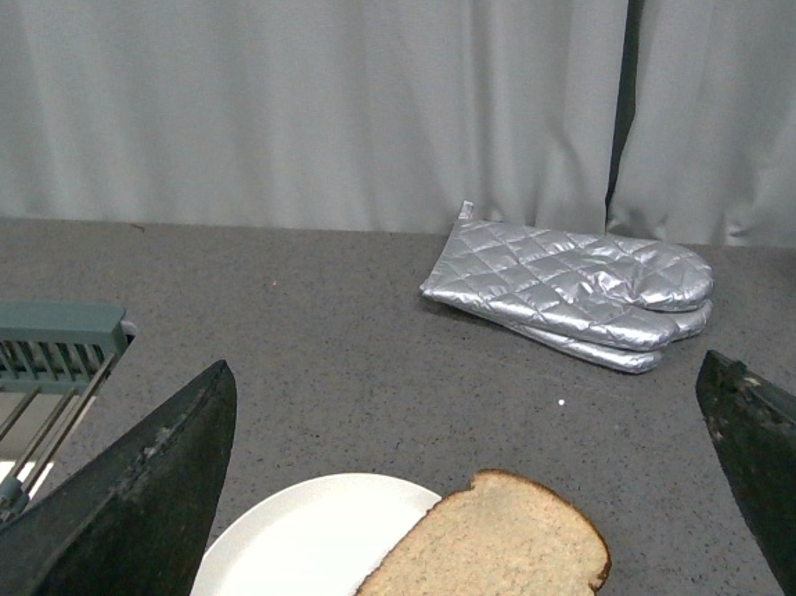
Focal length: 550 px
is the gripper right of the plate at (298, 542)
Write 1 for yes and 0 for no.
1
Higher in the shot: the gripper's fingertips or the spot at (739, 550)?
The gripper's fingertips are higher in the shot.
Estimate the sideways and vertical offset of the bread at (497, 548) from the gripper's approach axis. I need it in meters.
Go 0.040 meters right and 0.223 meters down.
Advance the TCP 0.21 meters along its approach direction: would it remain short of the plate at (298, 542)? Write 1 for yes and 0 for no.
0
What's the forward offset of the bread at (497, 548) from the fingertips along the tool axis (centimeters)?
The bread at (497, 548) is 11.2 centimeters ahead.
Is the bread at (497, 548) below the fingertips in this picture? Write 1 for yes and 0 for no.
1.
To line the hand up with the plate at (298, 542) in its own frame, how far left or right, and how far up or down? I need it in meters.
It's 0.078 meters left and 0.247 meters down.
